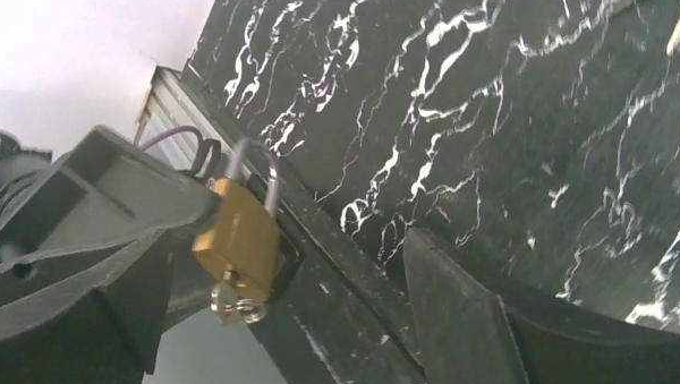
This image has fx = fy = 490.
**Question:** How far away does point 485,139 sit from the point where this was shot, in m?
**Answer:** 0.364 m

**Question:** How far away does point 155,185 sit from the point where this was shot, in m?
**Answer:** 0.182 m

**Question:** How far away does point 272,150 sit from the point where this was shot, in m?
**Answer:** 0.525 m

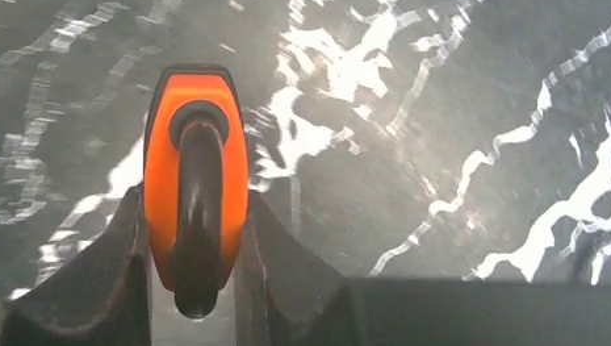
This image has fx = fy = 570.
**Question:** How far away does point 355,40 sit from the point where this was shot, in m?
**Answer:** 0.232 m

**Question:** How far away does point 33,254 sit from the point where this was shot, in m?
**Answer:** 0.234 m

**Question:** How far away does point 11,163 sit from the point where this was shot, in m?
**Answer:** 0.230 m

